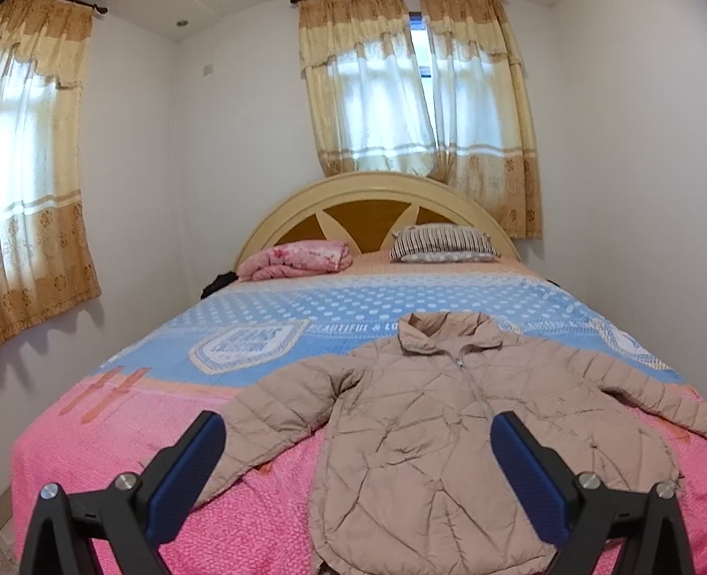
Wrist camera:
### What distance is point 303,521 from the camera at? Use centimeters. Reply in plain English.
From where the picture was taken, point 303,521 is about 28.1 cm away.

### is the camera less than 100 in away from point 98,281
Yes

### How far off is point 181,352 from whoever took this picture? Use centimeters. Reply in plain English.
The distance from the camera to point 181,352 is 79.2 cm.

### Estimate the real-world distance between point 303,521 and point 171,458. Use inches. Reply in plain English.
Between point 303,521 and point 171,458, the distance is 11.6 in.

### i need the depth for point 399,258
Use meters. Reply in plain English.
From where the picture was taken, point 399,258 is about 1.719 m away.

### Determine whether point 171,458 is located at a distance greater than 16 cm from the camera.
No

